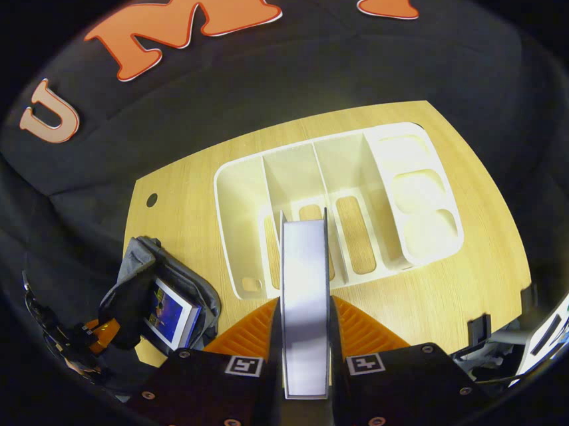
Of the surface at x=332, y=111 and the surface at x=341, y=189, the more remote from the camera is the surface at x=332, y=111.
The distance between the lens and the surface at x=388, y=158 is 27.1 centimetres.
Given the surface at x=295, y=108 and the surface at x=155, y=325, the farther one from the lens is the surface at x=295, y=108.
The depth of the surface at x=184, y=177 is 62.6 centimetres.
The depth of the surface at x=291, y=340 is 10.9 centimetres.
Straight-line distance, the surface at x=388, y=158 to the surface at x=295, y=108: 36.2 centimetres.
